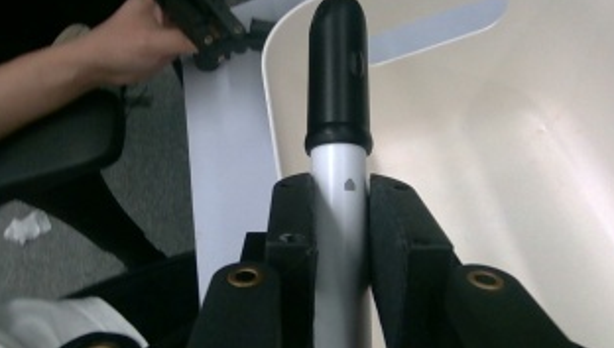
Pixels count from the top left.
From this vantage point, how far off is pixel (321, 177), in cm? It's 9.8 cm away.
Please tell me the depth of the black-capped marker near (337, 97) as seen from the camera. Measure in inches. It's 4.0 in away.
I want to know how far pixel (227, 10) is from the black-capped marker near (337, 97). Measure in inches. It's about 9.0 in.
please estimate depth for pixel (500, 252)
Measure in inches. Looks like 10.6 in.
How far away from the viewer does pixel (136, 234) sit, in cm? Somewhere near 56.1 cm.
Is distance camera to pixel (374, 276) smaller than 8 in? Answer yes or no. Yes.
